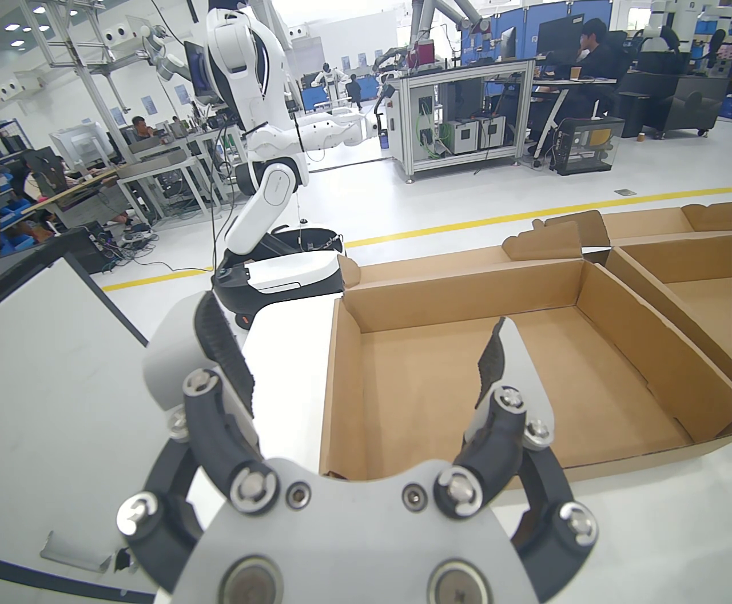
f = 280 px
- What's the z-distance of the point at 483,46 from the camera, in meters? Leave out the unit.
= 2.718
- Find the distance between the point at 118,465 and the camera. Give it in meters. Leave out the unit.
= 0.409
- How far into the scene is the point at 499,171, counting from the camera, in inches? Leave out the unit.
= 108.5
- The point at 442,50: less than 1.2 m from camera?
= no
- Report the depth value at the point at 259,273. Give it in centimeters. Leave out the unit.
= 132.9
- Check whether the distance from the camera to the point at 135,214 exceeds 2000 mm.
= yes
